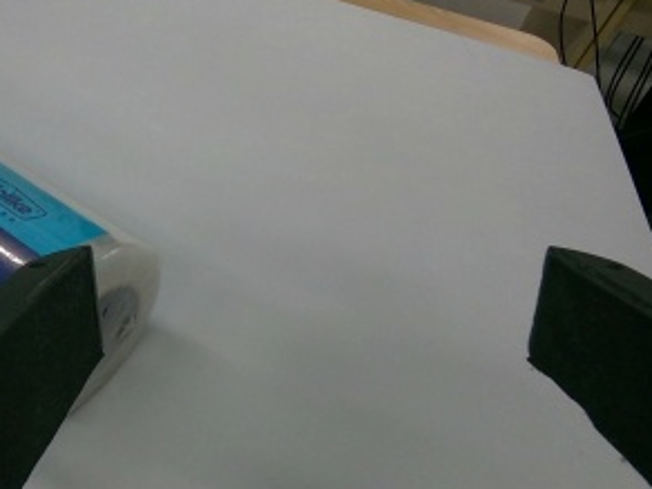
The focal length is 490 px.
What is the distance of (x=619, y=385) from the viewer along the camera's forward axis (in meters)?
0.08

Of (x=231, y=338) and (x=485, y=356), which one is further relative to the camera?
(x=485, y=356)

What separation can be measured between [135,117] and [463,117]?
0.622 ft

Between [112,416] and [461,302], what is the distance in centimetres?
13.7

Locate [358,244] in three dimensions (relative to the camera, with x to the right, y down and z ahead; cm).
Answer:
(1.3, 0.0, 21.2)

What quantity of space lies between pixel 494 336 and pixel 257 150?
134 millimetres

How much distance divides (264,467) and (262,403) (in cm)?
2.0

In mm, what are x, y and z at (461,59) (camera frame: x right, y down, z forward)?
(94, -131, 351)

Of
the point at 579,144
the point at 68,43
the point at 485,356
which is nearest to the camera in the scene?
the point at 485,356

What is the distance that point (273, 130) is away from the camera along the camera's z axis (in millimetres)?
250

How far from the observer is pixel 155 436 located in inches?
5.57

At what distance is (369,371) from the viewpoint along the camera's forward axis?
0.569ft

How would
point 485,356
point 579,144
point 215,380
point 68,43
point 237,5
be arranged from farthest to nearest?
point 237,5 → point 579,144 → point 68,43 → point 485,356 → point 215,380

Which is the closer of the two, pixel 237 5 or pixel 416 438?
pixel 416 438

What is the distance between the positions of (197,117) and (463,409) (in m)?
0.18

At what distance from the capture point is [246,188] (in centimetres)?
21.8

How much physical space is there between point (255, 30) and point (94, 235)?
9.65 inches

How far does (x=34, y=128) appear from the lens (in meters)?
0.21

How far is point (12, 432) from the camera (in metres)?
0.06

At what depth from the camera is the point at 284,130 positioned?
25.2cm

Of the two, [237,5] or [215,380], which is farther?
[237,5]

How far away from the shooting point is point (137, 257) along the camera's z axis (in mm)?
127

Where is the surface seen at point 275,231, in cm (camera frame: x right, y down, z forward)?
(-2.2, -0.6, 20.6)
